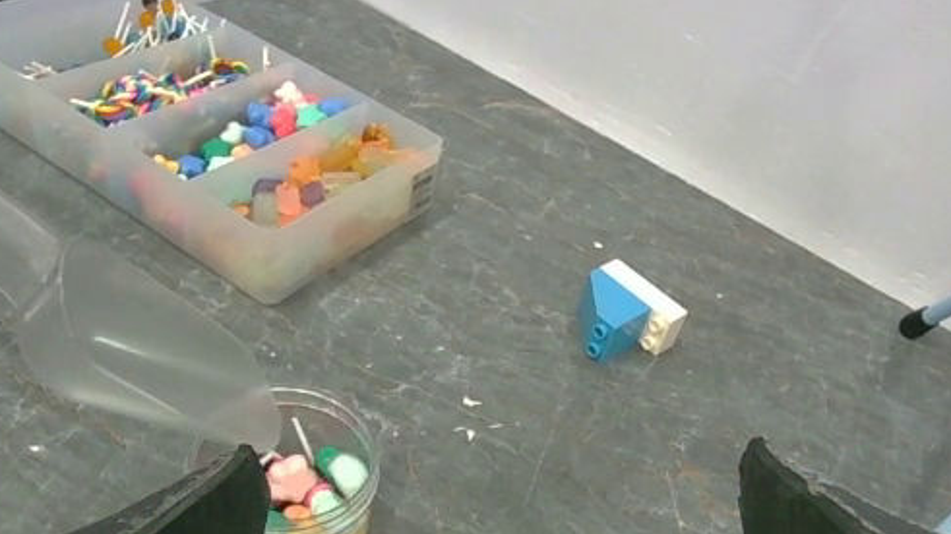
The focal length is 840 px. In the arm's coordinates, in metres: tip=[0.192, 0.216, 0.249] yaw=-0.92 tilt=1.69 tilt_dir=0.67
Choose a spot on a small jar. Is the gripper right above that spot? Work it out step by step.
Small jar: pixel (368, 484)
Where the gripper would land: below the picture
Error right in the picture ≈ -0.024 m
Error up in the picture ≈ 0.137 m
Picture right, in the arm's axes = (cos(yaw), sin(yaw)) = (cos(-0.92), sin(-0.92)) = (0.606, -0.796)
Picture up, in the arm's axes = (-sin(yaw), cos(yaw)) = (0.796, 0.606)
Move = error right × picture right + error up × picture up = -0.024 × (0.606, -0.796) + 0.137 × (0.796, 0.606) = (0.095, 0.102) m
New position = tip + move = (0.192, 0.216) + (0.095, 0.102) = (0.287, 0.318) m
Length of the move = √(0.095² + 0.102²) = 0.139 m
Lined up (within 0.02 m)? 0.139 ≥ 0.02, so no
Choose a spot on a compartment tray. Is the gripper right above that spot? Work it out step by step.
Compartment tray: pixel (351, 223)
Where the gripper would land: below the picture
Error right in the picture ≈ -0.059 m
Error up in the picture ≈ 0.359 m
Picture right, in the arm's axes = (cos(yaw), sin(yaw)) = (cos(-0.92), sin(-0.92)) = (0.606, -0.796)
Picture up, in the arm's axes = (-sin(yaw), cos(yaw)) = (0.796, 0.606)
Move = error right × picture right + error up × picture up = -0.059 × (0.606, -0.796) + 0.359 × (0.796, 0.606) = (0.250, 0.265) m
New position = tip + move = (0.192, 0.216) + (0.250, 0.265) = (0.442, 0.481) m
Length of the move = √(0.250² + 0.265²) = 0.364 m
Lined up (within 0.02 m)? 0.364 ≥ 0.02, so no
